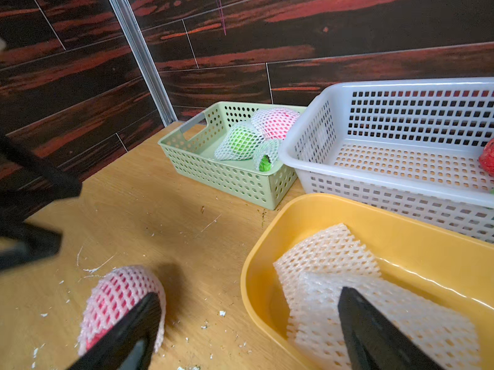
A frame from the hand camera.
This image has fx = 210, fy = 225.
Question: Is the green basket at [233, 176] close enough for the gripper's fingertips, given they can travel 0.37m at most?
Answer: Yes.

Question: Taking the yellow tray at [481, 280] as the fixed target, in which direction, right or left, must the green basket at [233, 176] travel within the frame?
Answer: Right.

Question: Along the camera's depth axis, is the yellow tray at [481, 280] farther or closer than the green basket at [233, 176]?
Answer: Closer.

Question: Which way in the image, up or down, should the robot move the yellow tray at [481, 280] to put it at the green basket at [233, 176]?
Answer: Up.

